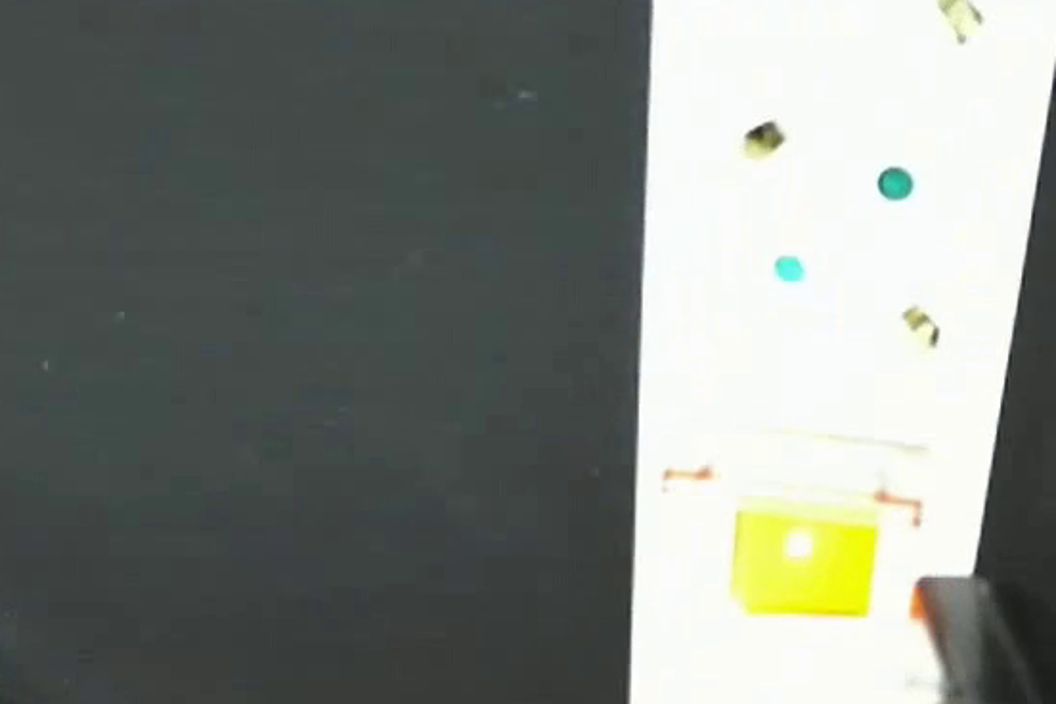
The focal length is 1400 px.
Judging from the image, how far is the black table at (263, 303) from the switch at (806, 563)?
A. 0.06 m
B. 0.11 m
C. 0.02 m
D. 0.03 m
B
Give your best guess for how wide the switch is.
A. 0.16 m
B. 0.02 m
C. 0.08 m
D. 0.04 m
B
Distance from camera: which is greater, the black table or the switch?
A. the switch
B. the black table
B
